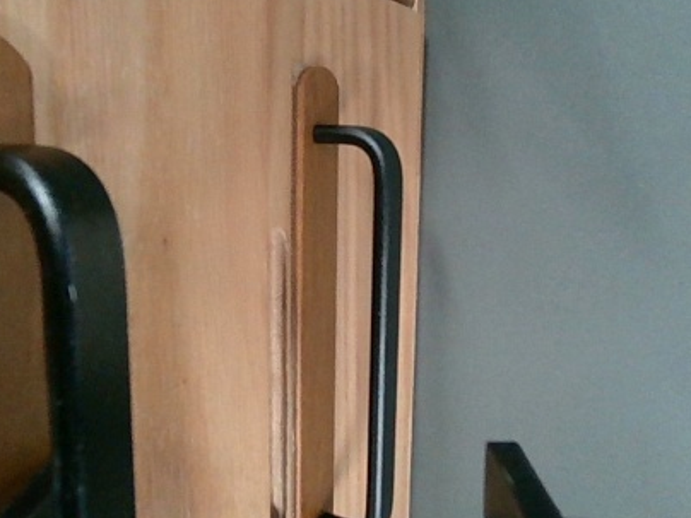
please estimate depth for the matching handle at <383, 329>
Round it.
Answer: 24cm.
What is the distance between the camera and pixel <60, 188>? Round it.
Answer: About 10cm from the camera.
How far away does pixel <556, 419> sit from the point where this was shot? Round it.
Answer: 36cm.
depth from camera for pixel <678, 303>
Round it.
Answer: 32cm from the camera.
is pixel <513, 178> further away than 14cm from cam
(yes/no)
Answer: yes
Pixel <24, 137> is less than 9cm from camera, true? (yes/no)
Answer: no
